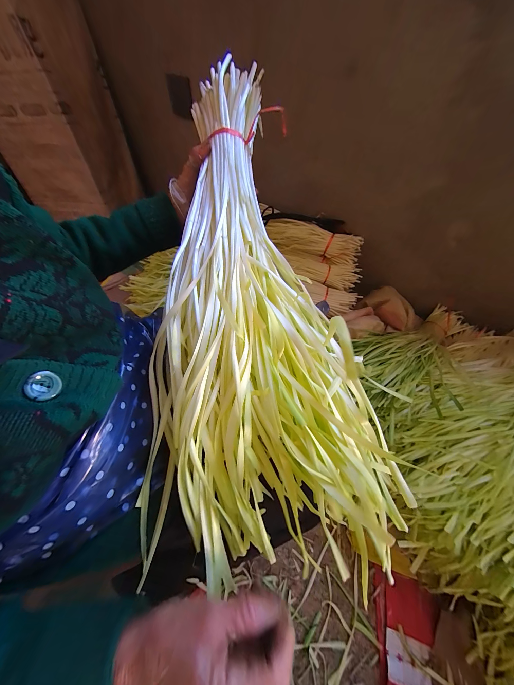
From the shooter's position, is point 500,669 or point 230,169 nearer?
point 230,169

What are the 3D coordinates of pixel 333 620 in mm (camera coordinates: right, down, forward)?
(145, 525, 424)

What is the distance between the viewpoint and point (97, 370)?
0.217 meters

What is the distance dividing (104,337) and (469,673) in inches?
30.82

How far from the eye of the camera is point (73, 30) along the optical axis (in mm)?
651

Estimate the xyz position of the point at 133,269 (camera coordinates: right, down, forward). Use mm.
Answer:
(-452, -269, 821)

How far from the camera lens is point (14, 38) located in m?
0.578

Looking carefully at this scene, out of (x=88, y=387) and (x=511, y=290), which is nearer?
(x=88, y=387)

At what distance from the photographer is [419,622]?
0.422 m

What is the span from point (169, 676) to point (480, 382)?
0.614 meters

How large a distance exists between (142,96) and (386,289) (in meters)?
1.038

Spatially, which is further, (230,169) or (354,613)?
(354,613)

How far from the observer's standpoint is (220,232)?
288 millimetres

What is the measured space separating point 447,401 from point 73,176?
51.98 inches

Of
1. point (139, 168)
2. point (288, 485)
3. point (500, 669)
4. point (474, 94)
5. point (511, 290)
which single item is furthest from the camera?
point (139, 168)

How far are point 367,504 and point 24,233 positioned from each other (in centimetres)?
34.6

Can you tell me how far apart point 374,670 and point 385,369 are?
20.97 inches

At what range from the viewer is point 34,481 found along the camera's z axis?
0.166m

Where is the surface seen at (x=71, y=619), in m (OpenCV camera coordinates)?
(-0.165, 0.246, 0.199)

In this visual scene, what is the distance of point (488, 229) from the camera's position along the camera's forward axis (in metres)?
0.582

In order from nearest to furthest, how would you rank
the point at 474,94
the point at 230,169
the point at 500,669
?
the point at 230,169 < the point at 500,669 < the point at 474,94

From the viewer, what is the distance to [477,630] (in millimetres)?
382

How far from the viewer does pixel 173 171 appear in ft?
2.460
